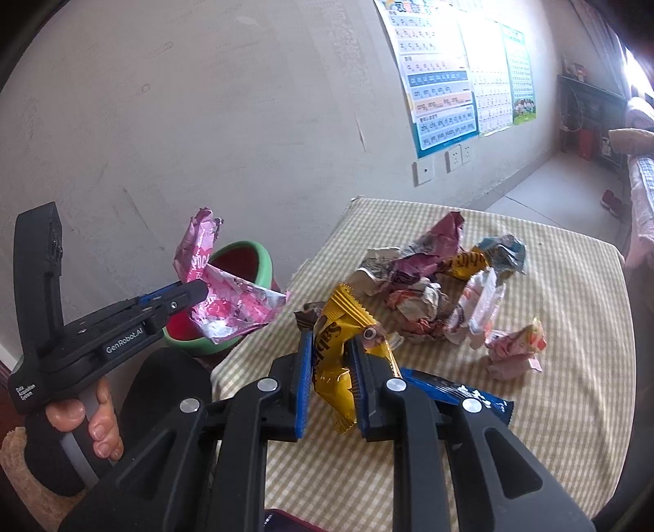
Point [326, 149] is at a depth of 59.2 centimeters.
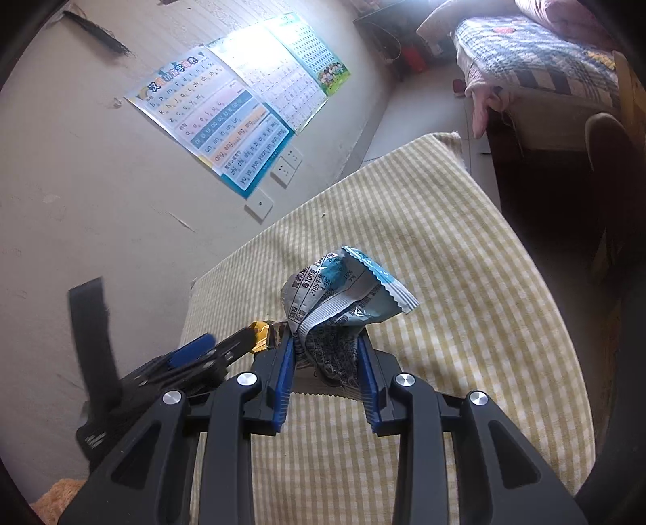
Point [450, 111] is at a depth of 104.3 centimeters.
